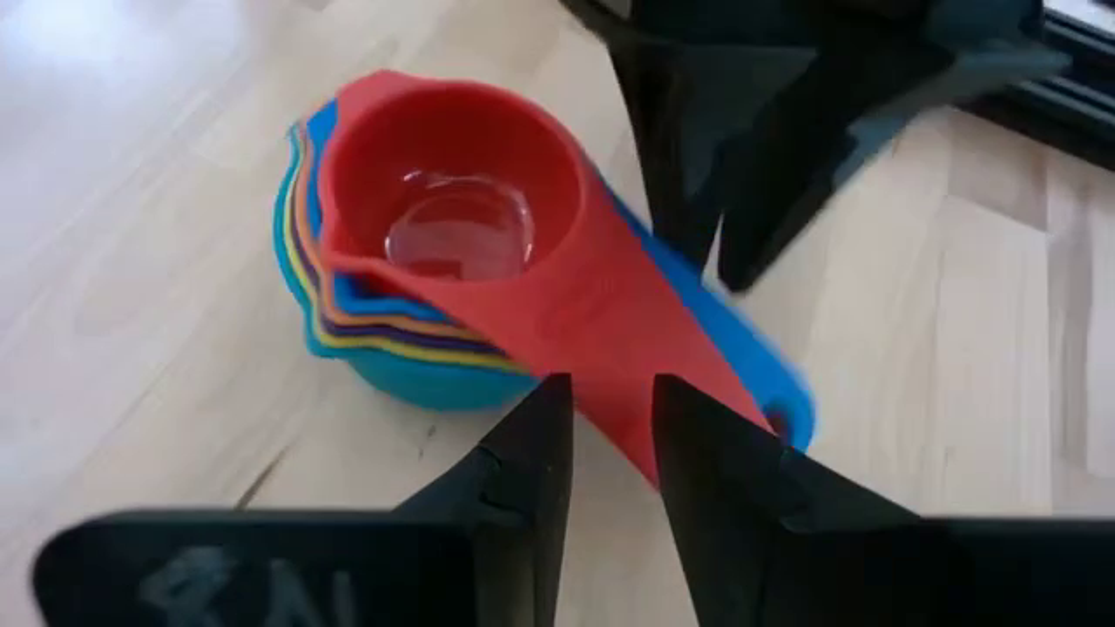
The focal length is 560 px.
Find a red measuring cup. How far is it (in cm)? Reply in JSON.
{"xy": [462, 183], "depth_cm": 15.1}
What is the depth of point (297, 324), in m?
0.18
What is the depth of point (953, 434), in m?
0.20
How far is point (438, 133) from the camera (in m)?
0.14
